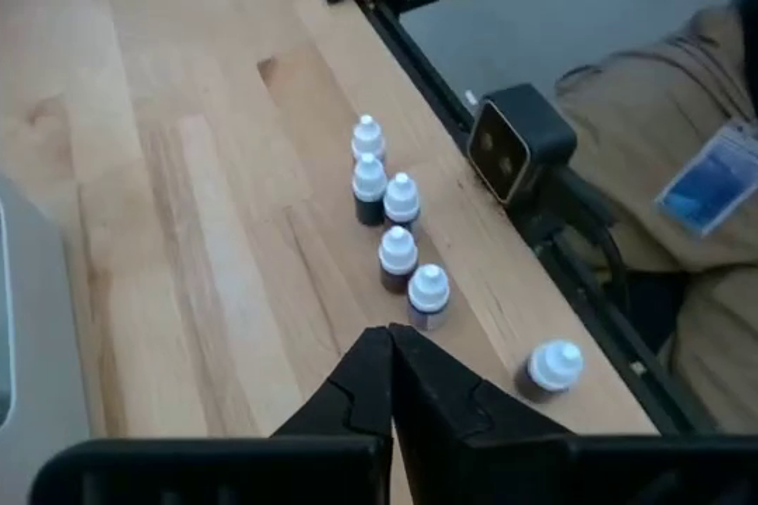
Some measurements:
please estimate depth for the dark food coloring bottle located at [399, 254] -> 200 mm
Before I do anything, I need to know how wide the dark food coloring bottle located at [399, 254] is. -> 17 mm
